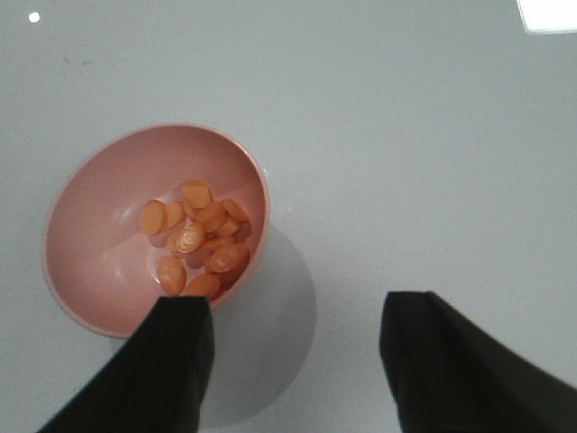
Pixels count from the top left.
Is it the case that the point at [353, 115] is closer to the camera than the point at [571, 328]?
no
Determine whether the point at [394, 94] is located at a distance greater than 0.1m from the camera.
yes
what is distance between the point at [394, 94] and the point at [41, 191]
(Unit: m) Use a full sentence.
The Euclidean distance from the point at [394, 94] to the point at [41, 191] measures 0.291m.
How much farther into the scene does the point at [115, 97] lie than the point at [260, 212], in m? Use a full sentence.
Seen from the camera, the point at [115, 97] lies further off than the point at [260, 212] by about 0.116m.
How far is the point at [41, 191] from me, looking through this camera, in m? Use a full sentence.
The point at [41, 191] is at a depth of 0.355m.
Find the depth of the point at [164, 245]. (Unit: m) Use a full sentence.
The point at [164, 245] lies at roughly 0.312m from the camera.
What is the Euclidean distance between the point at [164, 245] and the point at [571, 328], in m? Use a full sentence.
The real-world distance between the point at [164, 245] and the point at [571, 328] is approximately 0.262m.
